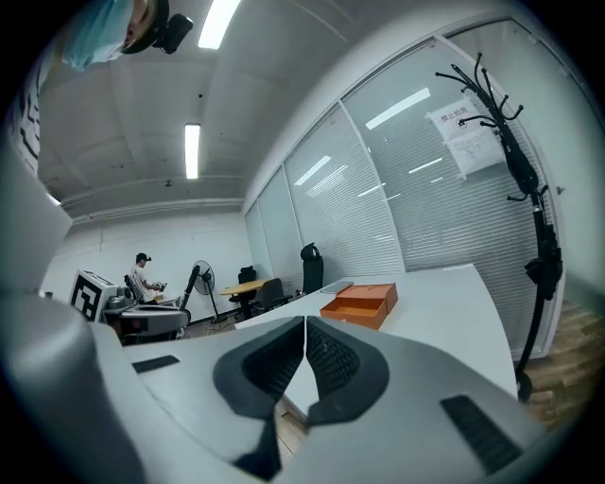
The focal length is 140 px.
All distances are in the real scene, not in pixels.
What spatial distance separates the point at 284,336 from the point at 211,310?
3.849 m

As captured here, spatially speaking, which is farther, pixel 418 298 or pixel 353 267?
pixel 353 267

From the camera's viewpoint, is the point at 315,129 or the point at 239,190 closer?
the point at 315,129

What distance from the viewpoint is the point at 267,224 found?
8.354 feet

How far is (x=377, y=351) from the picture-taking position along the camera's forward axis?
2.01 inches

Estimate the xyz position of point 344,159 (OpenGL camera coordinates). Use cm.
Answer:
(36.3, 76.6, -114.5)

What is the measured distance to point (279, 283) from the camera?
2.140 metres

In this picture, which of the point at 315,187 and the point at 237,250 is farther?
the point at 237,250

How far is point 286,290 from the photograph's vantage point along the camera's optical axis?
2.304 metres

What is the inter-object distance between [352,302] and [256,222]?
2.741 m

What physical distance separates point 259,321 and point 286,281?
1518 millimetres

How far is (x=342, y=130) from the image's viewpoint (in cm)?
109.6

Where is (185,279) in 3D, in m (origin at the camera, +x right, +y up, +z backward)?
(-2.770, -0.816, -2.736)

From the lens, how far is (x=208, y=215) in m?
3.270

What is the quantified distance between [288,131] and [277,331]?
7.562 ft

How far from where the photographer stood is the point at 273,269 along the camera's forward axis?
2589 mm

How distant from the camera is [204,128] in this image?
1.898 metres
